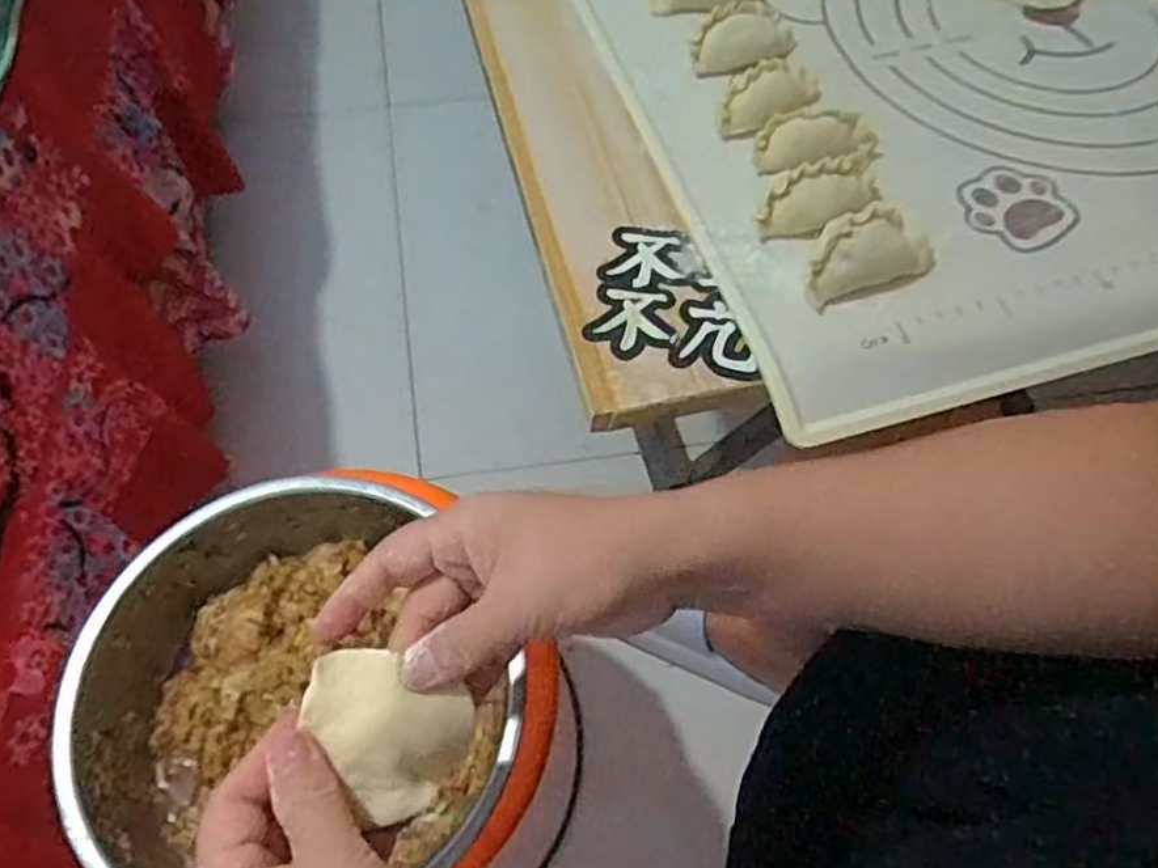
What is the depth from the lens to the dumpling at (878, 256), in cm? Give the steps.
Edge pixels: (807, 294), (934, 251)
Actual size across the view ≈ 5.7 cm
Size in the image = √((934 − 807)² + (294 − 251)²) = 134 px
Focal length ≈ 820 px
Depth = focal length × actual size ÷ size in the image = 820 × 5.7 ÷ 134 = 34.9 cm
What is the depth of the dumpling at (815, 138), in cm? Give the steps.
Edge pixels: (752, 162), (871, 129)
Actual size across the view ≈ 5.7 cm
Size in the image = √((871 − 752)² + (162 − 129)²) = 123 px
Depth = focal length × actual size ÷ size in the image = 820 × 5.7 ÷ 123 = 38.0 cm
